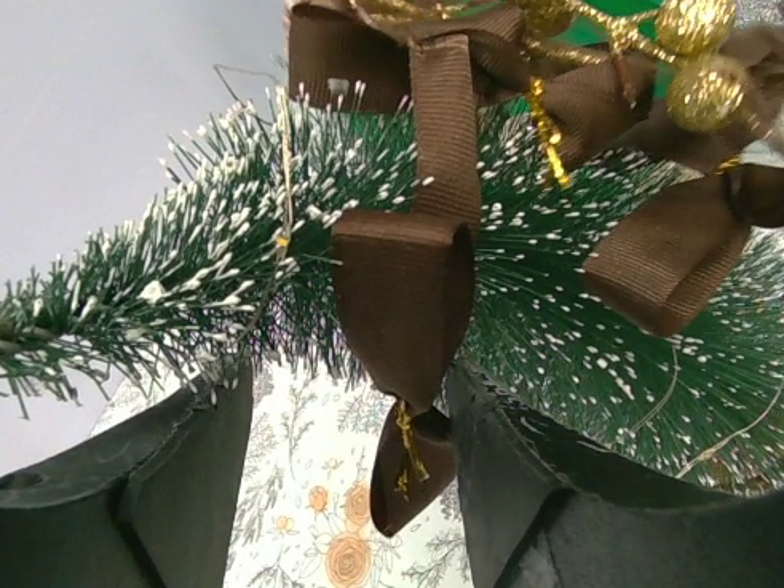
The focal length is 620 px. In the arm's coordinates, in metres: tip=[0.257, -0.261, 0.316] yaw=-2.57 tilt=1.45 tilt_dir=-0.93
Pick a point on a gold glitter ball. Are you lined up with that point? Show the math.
Gold glitter ball: at (698, 29)
Spot straight below the gripper: (620, 558)
Error right in the picture: about 0.091 m
Error up in the picture: about 0.044 m
Picture right, in the arm's axes = (cos(yaw), sin(yaw)) = (cos(-2.57), sin(-2.57)) = (-0.841, -0.541)
Picture up, in the arm's axes = (-sin(yaw), cos(yaw)) = (0.541, -0.841)
Move = error right * picture right + error up * picture up = 0.091 * (-0.841, -0.541) + 0.044 * (0.541, -0.841) = (-0.053, -0.086) m
New position = tip + move = (0.257, -0.261) + (-0.053, -0.086) = (0.204, -0.347) m
Length of the move = sqrt((-0.053)^2 + (-0.086)^2) = 0.101 m
Lined up (within 0.02 m)? 0.101 >= 0.02, so no
